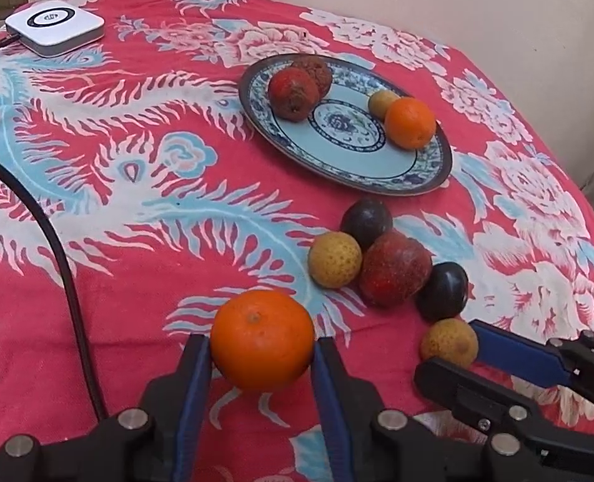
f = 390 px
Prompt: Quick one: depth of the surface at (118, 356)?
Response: ~5.0 inches

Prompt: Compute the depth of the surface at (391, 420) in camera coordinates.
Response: ~3.0 inches

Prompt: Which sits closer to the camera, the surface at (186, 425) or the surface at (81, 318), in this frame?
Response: the surface at (186, 425)

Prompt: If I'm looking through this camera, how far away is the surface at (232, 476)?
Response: ~4.4 inches

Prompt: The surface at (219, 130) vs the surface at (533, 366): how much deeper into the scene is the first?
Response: ~2.5 inches

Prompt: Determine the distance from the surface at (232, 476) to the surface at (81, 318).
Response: ~3.2 inches

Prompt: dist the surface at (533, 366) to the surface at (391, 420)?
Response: ~4.6 inches

